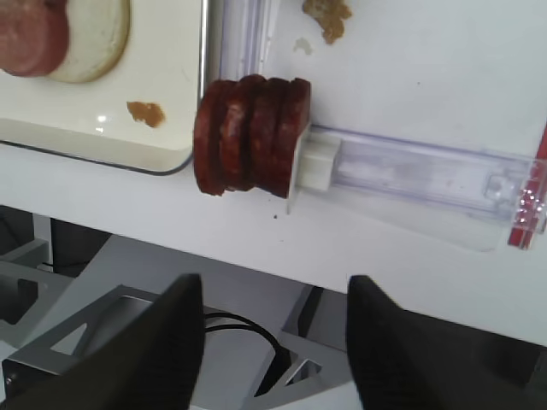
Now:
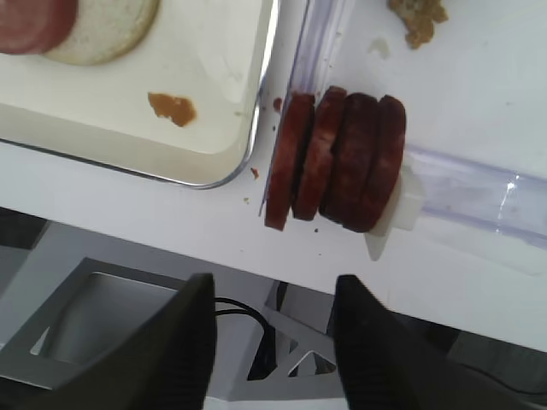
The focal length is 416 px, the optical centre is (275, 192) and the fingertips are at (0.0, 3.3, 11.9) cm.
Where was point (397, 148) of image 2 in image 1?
[294, 113]
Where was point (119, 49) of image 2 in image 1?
[100, 66]
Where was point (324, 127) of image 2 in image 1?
[231, 99]
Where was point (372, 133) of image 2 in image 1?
[275, 103]
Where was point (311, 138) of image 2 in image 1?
[227, 112]
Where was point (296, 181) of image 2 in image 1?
[214, 146]
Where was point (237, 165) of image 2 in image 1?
[190, 151]
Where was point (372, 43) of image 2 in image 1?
[296, 42]
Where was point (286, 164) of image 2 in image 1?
[203, 131]
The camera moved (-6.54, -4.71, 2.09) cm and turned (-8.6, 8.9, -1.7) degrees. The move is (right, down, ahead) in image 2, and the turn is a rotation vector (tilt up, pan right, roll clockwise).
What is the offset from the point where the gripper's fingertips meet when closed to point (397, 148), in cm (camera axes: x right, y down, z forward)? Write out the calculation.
Match in image 1: (294, 113)
Lens distortion: small
Corrected for the turn = (294, 113) rotated by (8.6, -8.9, 1.7) degrees = (232, 45)
Disparity in x = 232 - 397 = -165 px
Pixels from centre = 232 - 275 = -43 px
Depth = (focal length · move right - pixels from centre · move ahead) / disparity = (416 · (-6.54) - (-43) · 2.09) / (-165) = (-2720.64 - (-89.87)) / (-165) = -2630.77 / (-165) = 15.9 cm
Right of the camera = (x - centre x) · depth / focal length = (397 - 275) · 15.9 / 416 = 4.7 cm
Down from the camera = (y - centre y) · depth / focal length = (148 - 192) · 15.9 / 416 = -1.7 cm
Offset = (right, down, depth) - fingertips = (4.7, -1.7, 15.9) - (0.0, 3.3, 11.9) = (4.7, -5.0, 4.0) cm
Between the fingers? no
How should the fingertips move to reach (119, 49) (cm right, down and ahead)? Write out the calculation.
Match in image 1: (100, 66)
Lens distortion: small
Corrected for the turn = (100, 66) rotated by (8.6, -8.9, 1.7) degrees = (9, -28)
Disparity in x = 9 - 119 = -110 px
Pixels from centre = 9 - 275 = -266 px
Depth = (focal length · move right - pixels from centre · move ahead) / disparity = (416 · (-6.54) - (-266) · 2.09) / (-110) = (-2720.64 - (-555.94)) / (-110) = -2164.7 / (-110) = 19.7 cm
Right of the camera = (x - centre x) · depth / focal length = (119 - 275) · 19.7 / 416 = -7.4 cm
Down from the camera = (y - centre y) · depth / focal length = (49 - 192) · 19.7 / 416 = -6.8 cm
Offset = (right, down, depth) - fingertips = (-7.4, -6.8, 19.7) - (0.0, 3.3, 11.9) = (-7.4, -10.1, 7.8) cm
Between the fingers? no
